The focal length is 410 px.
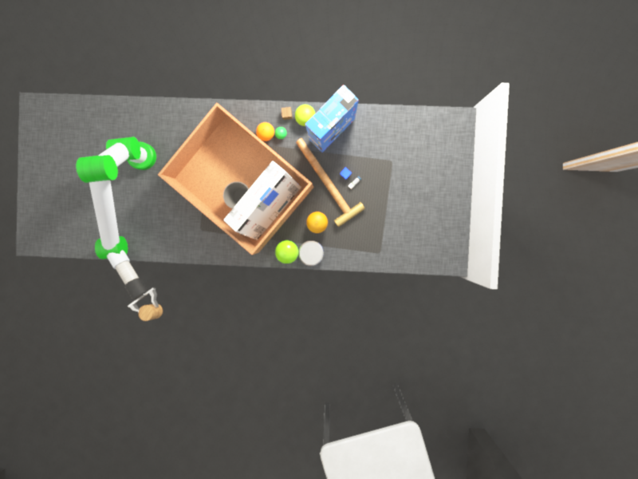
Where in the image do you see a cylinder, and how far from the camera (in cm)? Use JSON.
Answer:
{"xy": [150, 312], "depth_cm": 134.3}

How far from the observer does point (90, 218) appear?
145.7 centimetres

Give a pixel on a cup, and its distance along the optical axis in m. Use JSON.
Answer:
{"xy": [234, 193], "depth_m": 1.430}

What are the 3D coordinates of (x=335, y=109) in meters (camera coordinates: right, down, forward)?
(0.048, -0.381, 1.202)

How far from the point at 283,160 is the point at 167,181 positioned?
0.381 m

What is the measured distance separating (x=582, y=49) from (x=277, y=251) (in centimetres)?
194.8

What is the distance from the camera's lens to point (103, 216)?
125.5 centimetres

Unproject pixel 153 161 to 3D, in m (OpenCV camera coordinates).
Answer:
(-0.577, -0.271, 1.425)

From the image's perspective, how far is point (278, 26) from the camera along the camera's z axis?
7.055 ft

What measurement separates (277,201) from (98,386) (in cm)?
168.0

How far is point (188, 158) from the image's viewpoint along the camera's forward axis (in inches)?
55.66

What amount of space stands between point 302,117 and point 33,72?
1777 mm

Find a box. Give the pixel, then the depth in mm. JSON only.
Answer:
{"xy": [262, 202], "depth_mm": 1272}

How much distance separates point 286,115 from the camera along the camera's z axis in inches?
54.77

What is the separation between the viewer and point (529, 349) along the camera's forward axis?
2.155 m

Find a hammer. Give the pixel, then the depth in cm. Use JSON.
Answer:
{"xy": [330, 187], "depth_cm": 139.9}

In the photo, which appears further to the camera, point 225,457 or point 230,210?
point 225,457

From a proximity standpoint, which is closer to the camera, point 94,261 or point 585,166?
point 585,166

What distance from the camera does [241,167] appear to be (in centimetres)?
143.0

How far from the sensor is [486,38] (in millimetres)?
2116

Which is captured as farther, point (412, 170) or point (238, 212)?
point (412, 170)
